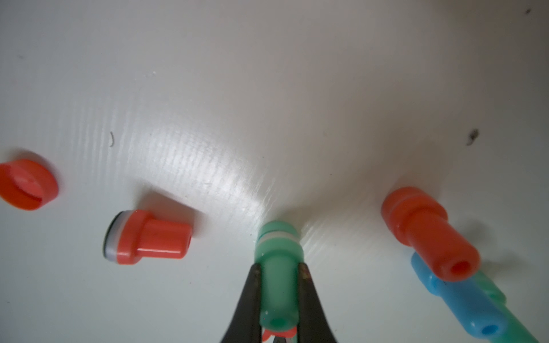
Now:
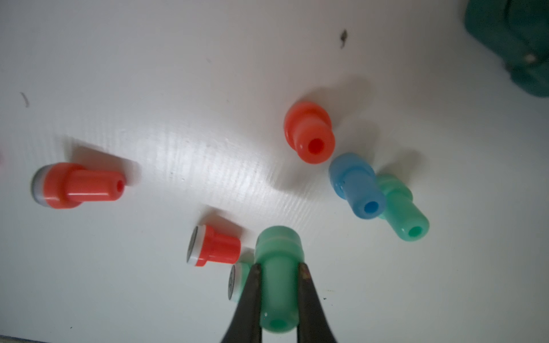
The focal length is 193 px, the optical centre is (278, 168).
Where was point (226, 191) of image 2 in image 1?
hidden
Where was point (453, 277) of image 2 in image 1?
out of view
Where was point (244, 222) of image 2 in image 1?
hidden
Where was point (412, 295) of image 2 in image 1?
out of view
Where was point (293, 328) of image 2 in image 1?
on the gripper
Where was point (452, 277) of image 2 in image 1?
out of view
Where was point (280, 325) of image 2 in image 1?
on the gripper
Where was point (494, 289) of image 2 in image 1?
out of view
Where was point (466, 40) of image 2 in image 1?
out of view
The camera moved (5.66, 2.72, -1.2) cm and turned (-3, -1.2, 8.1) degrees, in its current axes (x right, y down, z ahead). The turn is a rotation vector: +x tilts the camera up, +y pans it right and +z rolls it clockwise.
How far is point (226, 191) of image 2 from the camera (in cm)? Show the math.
Same point in image 1: hidden, so can't triangulate
Depth by eye ~ 13.9 cm
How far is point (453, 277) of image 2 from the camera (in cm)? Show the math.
Same point in image 1: out of view, so can't triangulate
Depth by eye ~ 19.4 cm
